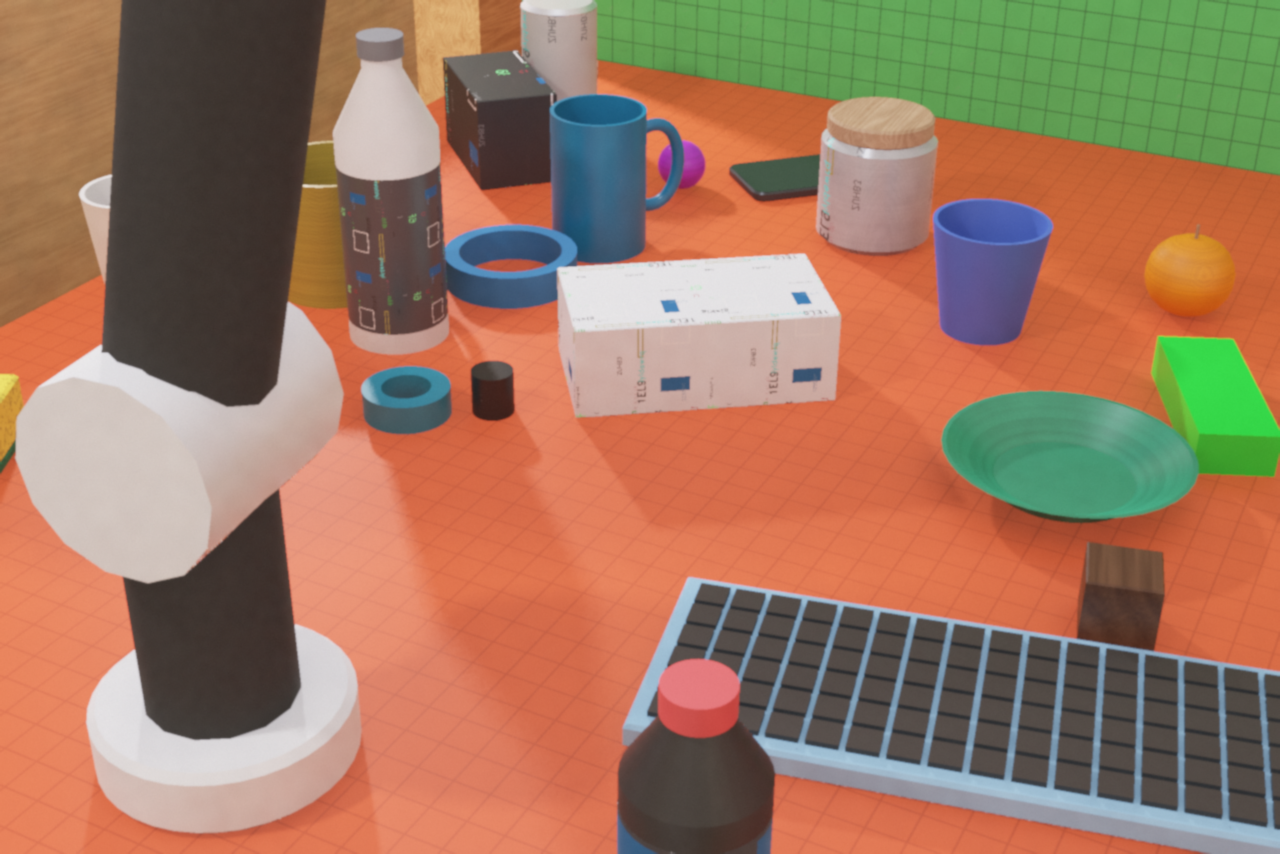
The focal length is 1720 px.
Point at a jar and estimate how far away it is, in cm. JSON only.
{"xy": [876, 176], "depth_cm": 128.7}
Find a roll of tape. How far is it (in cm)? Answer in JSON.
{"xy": [406, 400], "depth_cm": 107.9}
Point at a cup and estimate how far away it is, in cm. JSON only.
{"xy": [987, 271], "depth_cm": 115.7}
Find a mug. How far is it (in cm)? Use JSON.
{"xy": [606, 174], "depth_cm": 127.4}
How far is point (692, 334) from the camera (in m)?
1.083
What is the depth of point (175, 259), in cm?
64.6
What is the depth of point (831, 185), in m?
1.312
